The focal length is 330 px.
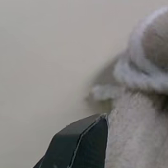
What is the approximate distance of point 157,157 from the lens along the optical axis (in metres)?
0.174

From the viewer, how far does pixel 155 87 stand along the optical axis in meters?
0.203

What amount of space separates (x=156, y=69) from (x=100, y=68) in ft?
0.213

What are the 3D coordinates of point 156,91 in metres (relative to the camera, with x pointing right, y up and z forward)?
(0.046, -0.004, 0.205)

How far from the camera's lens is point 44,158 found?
0.076 meters

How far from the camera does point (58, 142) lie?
0.262ft

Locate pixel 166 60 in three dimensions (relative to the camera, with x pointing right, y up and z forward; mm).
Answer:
(55, 16, 216)

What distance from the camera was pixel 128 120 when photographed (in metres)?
0.190

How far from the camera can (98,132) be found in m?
0.095

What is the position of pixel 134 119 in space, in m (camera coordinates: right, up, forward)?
(0.030, -0.021, 0.190)

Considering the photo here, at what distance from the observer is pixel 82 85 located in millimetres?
249

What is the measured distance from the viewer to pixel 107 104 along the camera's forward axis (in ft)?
0.739

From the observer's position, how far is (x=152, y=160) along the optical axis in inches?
6.74
